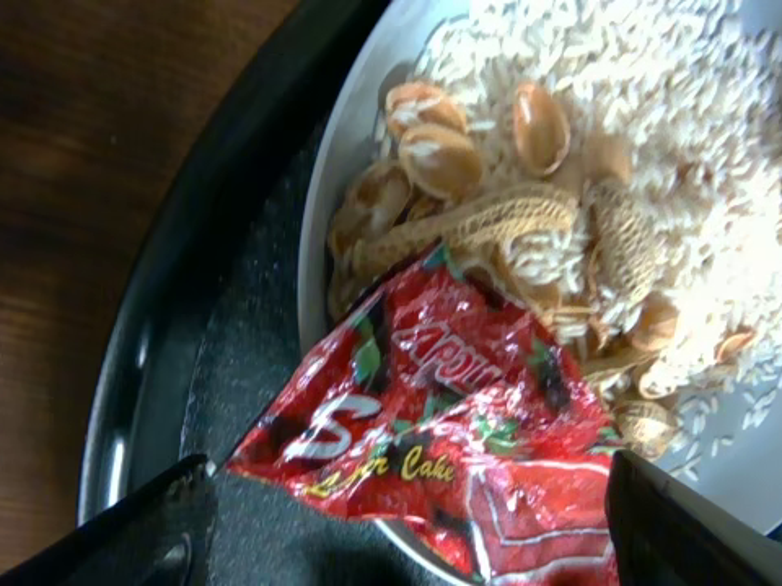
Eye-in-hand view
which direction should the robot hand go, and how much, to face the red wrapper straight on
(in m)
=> 0.005 m to the right, 0.004 m up
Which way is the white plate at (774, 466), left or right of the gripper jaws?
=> Right
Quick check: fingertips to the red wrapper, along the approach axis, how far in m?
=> Roughly 0.010 m
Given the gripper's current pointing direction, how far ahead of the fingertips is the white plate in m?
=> Roughly 0.057 m
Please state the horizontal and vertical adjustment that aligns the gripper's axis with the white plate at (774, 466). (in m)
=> 0.117 m to the right, 0.052 m down
